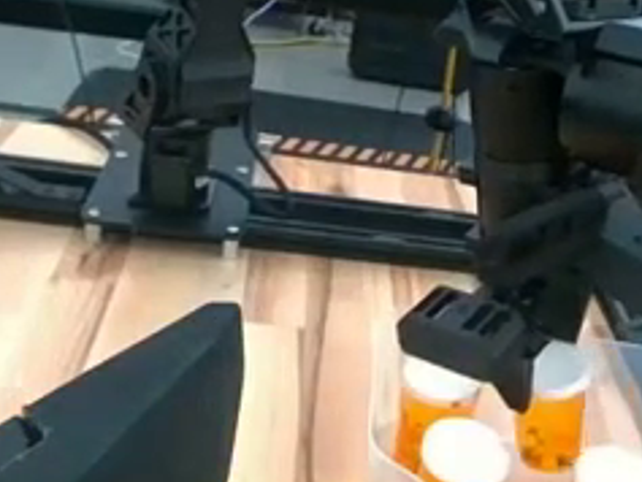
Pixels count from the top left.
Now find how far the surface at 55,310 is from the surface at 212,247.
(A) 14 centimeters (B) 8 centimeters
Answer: (A)
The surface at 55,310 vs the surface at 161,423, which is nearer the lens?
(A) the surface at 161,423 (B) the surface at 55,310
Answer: (A)
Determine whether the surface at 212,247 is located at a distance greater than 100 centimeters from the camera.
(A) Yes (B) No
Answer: (B)
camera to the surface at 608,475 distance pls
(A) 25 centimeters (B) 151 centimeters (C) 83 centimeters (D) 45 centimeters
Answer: (D)
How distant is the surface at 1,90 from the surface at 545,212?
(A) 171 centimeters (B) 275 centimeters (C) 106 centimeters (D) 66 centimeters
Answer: (B)
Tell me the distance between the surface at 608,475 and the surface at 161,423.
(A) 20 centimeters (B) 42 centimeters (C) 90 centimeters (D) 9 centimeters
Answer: (B)
